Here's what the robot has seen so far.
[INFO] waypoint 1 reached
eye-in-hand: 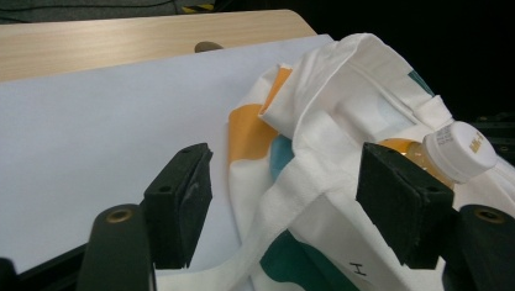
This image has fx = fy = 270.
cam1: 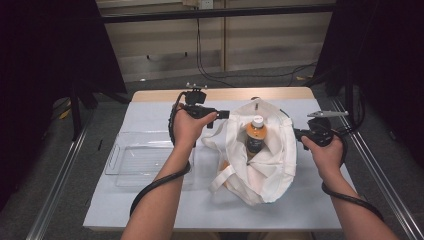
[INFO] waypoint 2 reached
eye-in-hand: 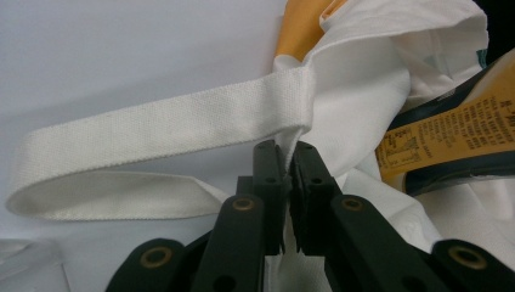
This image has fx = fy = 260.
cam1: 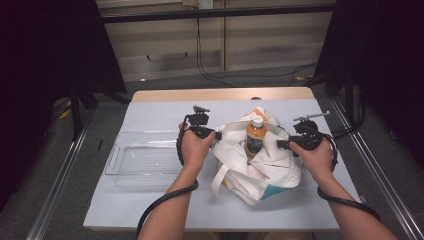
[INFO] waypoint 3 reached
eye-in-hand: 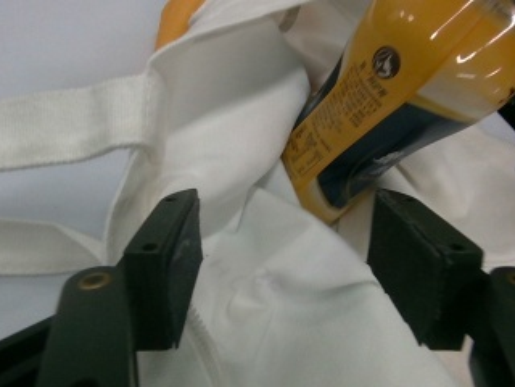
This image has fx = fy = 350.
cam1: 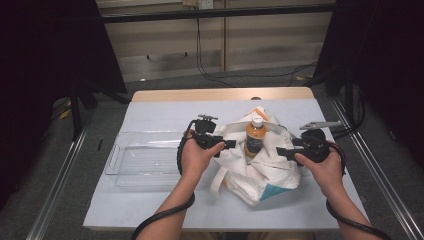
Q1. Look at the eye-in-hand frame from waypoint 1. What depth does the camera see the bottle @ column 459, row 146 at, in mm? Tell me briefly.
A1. The bottle @ column 459, row 146 sits about 137 millimetres away.

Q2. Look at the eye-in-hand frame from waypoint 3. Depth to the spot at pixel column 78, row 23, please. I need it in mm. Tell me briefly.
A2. Roughly 217 millimetres.

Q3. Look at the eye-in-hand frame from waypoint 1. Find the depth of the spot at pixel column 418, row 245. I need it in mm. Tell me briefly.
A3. It's about 70 millimetres away.

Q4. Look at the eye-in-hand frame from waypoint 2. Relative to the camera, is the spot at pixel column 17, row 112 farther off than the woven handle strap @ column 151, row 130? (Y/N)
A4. Y.

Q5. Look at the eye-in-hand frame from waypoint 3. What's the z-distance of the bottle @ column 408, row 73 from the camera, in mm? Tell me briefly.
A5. Maybe 114 millimetres.

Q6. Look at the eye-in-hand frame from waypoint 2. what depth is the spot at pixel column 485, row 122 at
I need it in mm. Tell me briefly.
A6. Roughly 112 millimetres from the viewpoint.

